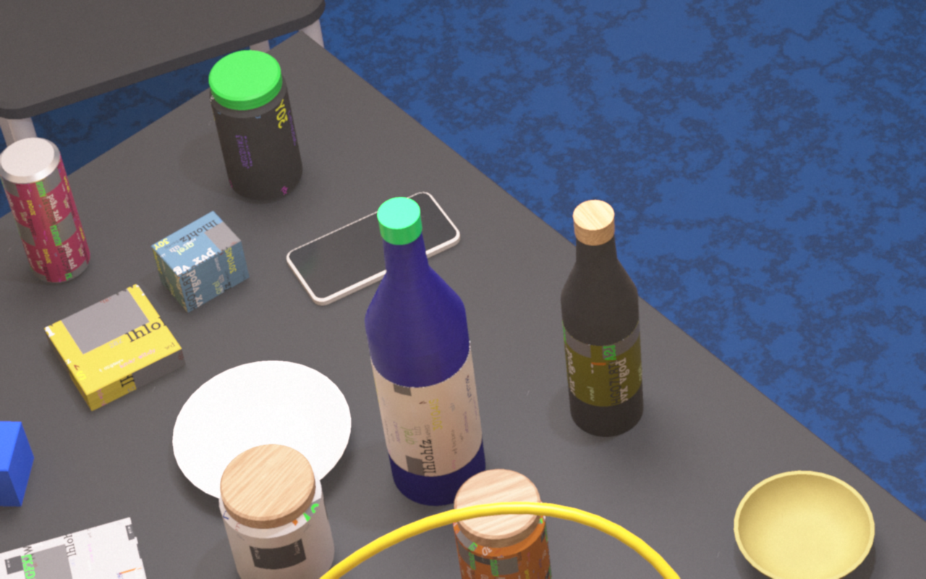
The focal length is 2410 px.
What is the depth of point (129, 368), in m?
2.00
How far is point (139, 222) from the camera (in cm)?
214.6
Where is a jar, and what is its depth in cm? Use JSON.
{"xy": [502, 534], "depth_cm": 174.0}
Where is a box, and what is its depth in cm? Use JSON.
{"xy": [200, 261], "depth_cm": 204.2}
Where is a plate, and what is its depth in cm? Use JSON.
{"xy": [260, 418], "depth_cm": 198.1}
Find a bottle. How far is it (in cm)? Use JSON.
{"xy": [601, 329], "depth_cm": 184.2}
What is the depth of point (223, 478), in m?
1.82
